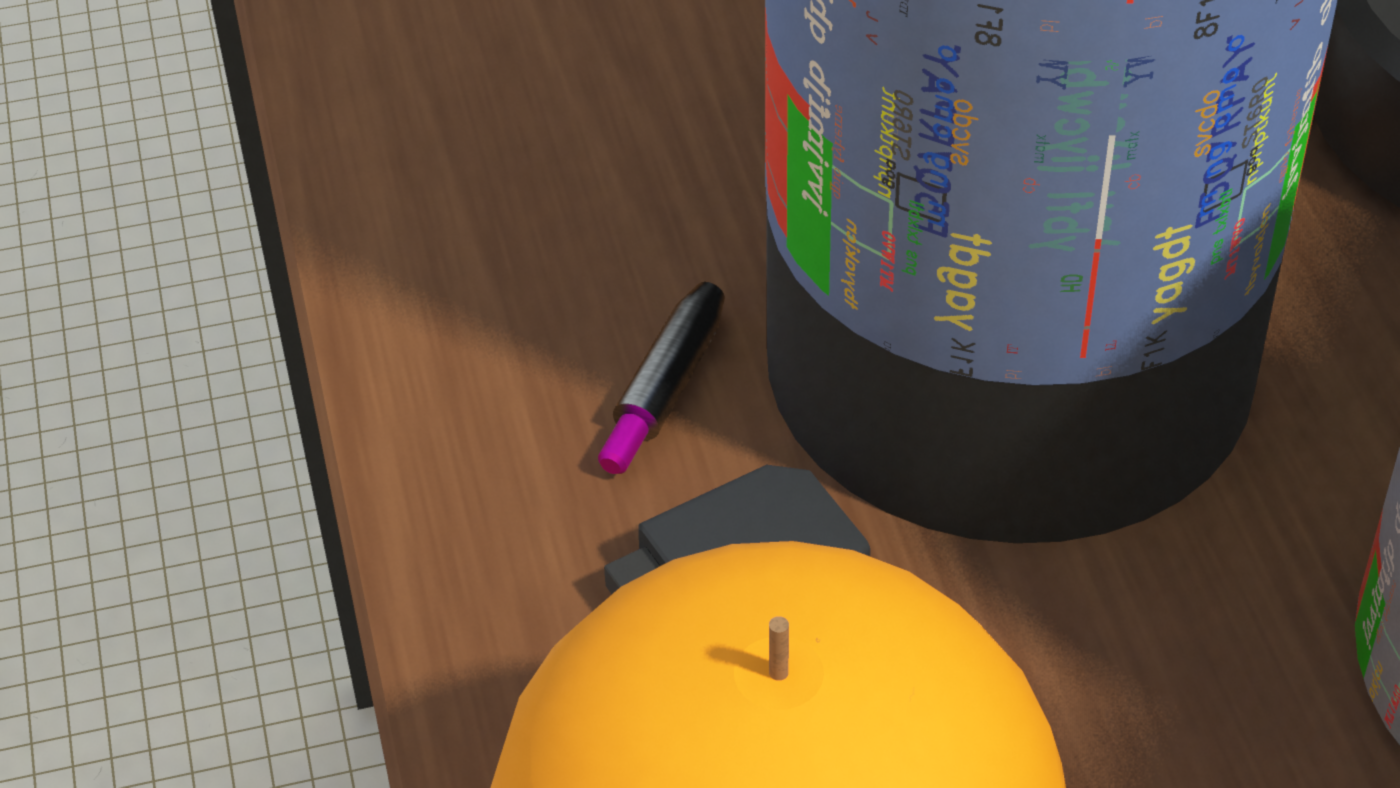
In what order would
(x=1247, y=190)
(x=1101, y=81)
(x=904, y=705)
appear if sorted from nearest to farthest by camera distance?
(x=904, y=705)
(x=1101, y=81)
(x=1247, y=190)

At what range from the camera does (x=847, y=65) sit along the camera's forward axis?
0.37 meters

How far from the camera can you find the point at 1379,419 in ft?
1.47

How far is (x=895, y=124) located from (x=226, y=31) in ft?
2.55

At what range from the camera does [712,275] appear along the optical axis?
0.48m

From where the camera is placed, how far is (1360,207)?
0.48 meters

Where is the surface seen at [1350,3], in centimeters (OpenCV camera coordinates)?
(12.1, -7.3, 47.5)

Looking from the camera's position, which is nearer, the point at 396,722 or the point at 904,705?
the point at 904,705

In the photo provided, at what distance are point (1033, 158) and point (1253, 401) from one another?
0.345ft

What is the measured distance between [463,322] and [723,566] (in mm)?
140

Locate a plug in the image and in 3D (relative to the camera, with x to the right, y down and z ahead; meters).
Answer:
(663,375), at (-0.006, -0.003, 0.448)

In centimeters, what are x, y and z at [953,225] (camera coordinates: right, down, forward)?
(3.8, -2.5, 38.1)

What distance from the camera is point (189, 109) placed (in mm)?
1837

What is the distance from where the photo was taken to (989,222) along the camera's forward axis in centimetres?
37.8

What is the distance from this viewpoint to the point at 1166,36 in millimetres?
351

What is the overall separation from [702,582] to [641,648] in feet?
0.05

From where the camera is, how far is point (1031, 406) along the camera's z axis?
40.6cm

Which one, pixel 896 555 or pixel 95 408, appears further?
pixel 95 408
